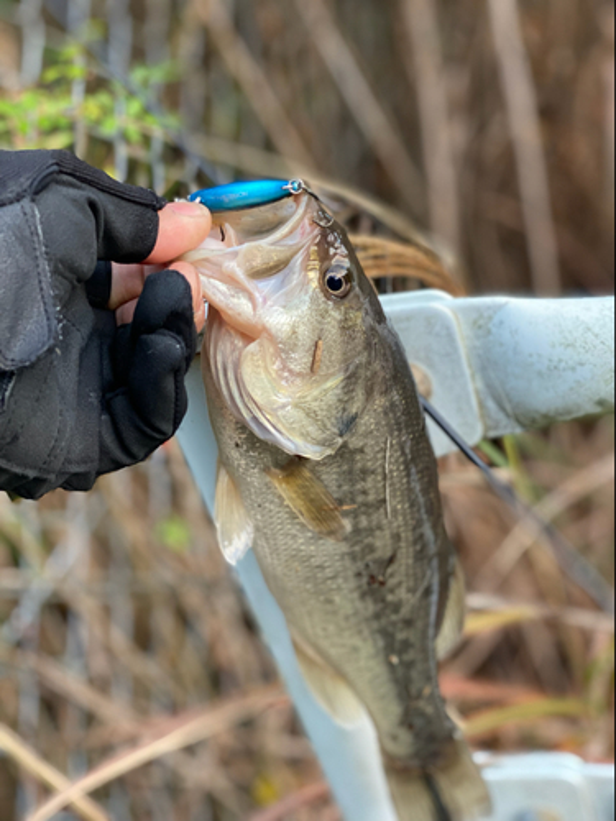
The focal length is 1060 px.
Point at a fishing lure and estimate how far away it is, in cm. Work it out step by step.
Location: (248, 194)
Opposite edges: (191, 201), (308, 188)
Size in the image = sqrt((308 - 191)^2 + (201 - 188)^2) = 118 px
Real size: about 4.6 cm
Distance = focal length * real size / size in the image = 1060 * 4.6 / 118 = 41.3 cm
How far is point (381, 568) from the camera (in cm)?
50.4
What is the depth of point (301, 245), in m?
0.438
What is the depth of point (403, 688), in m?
0.548
